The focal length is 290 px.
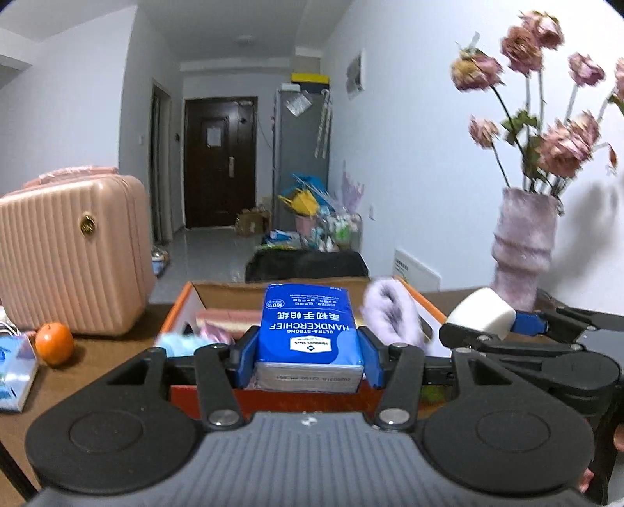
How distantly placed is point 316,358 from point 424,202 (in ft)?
4.054

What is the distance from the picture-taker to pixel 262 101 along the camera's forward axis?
403.8cm

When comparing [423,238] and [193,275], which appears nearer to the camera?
[423,238]

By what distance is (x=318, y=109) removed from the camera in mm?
2657

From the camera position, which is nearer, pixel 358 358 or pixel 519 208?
pixel 358 358

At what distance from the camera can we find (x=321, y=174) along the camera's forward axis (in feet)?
9.470

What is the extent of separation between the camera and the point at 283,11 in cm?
219.7

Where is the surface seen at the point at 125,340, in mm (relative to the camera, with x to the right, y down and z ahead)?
(-276, 119, 360)

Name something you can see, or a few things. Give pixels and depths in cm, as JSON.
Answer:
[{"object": "pink suitcase", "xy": [74, 257], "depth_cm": 30.1}, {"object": "wooden table", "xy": [98, 363], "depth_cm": 30.1}, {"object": "lilac fleece roll", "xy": [390, 314], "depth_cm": 29.0}, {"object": "blue handkerchief pack", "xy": [310, 334], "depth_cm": 14.2}]

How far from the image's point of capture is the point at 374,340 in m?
0.125

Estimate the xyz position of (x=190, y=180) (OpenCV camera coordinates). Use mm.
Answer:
(-1913, -1277, 4236)

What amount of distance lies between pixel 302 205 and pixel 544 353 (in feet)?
8.081

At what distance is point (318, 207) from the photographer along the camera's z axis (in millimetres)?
2491

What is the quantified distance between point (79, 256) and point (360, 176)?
1.909 metres

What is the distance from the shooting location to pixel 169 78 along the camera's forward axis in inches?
120.60

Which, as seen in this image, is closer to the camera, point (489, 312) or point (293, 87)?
point (489, 312)

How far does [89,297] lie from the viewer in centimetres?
32.2

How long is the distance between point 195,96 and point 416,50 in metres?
3.890
